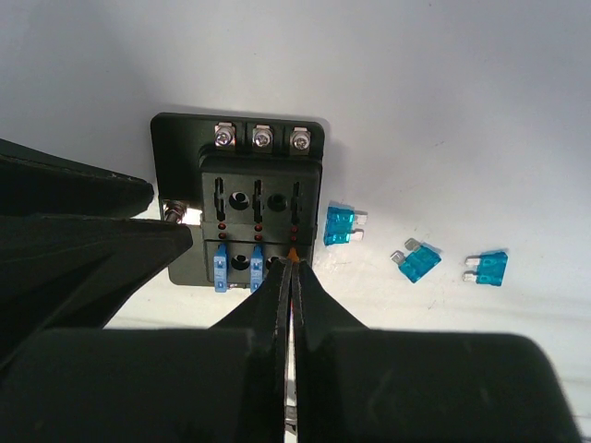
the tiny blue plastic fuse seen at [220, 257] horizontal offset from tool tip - 0.026 m left
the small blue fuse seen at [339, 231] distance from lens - 0.169 m
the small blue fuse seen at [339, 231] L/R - Right
